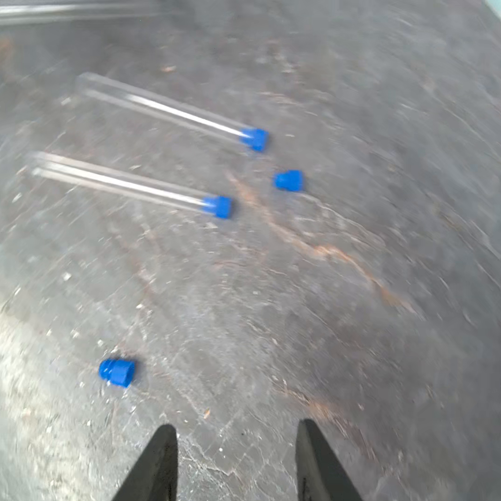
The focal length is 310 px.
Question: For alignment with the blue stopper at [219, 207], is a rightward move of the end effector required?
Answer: no

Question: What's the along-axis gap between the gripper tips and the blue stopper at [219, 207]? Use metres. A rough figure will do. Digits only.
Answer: 0.18

